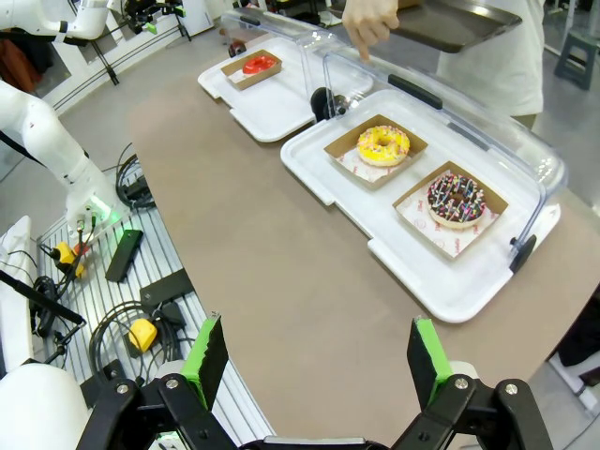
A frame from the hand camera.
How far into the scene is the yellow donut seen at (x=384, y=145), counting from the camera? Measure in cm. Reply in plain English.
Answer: The distance from the camera to the yellow donut seen at (x=384, y=145) is 59.8 centimeters.
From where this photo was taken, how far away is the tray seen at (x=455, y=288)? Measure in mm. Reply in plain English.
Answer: Along the camera's viewing axis, the tray seen at (x=455, y=288) is 438 millimeters out.
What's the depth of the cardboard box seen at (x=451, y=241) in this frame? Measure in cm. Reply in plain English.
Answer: The cardboard box seen at (x=451, y=241) has a depth from the camera of 47.7 centimeters.
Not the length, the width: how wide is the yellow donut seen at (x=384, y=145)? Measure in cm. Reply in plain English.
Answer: Edge to edge, the yellow donut seen at (x=384, y=145) spans 9.2 centimeters.
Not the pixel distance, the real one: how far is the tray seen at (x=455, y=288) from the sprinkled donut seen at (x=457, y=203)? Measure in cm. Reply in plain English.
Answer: The direct distance between the tray seen at (x=455, y=288) and the sprinkled donut seen at (x=457, y=203) works out to 12.7 centimeters.
